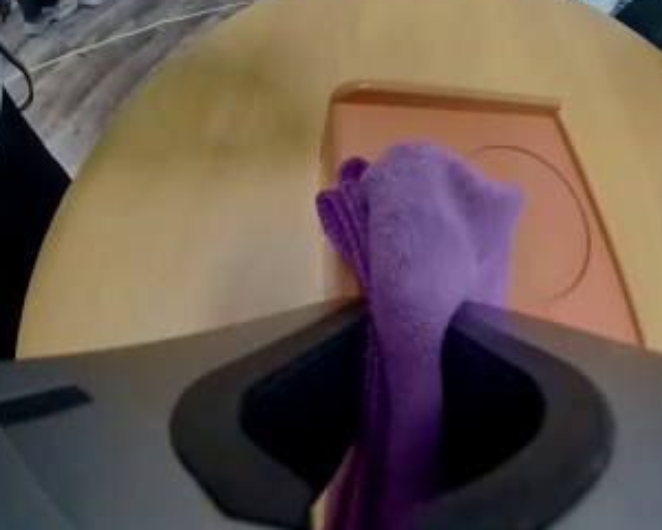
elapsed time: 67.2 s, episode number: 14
**Which one is less deep in the scene, the orange box at column 585, row 255 or the purple cloth at column 424, row 235?**
The purple cloth, by the look of it.

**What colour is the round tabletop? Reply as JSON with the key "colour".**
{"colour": "light brown"}

**quick check: the spot at column 175, row 213 or the spot at column 380, row 36 closer to cam?**
The spot at column 175, row 213 is closer to the camera.

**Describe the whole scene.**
A gripper with dark jaws is holding a purple cloth above a round wooden table. An orange tray lies on the table behind the cloth. Part of a wood-look floor with a pale line across it shows in the top left corner.

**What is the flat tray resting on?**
A round table

**What is the depth value of the spot at column 431, row 389, in centimeters?**
9.6 cm from the camera.

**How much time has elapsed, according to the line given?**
67.2 s

